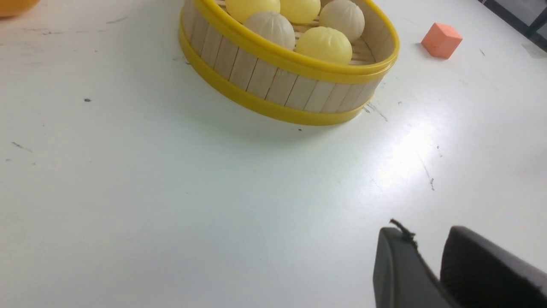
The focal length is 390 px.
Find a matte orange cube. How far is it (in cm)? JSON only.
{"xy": [441, 41], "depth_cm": 55.8}
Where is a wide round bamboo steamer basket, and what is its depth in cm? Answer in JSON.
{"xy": [306, 91], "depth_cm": 34.1}
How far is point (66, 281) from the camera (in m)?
0.21
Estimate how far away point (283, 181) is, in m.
0.31
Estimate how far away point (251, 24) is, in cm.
34.5
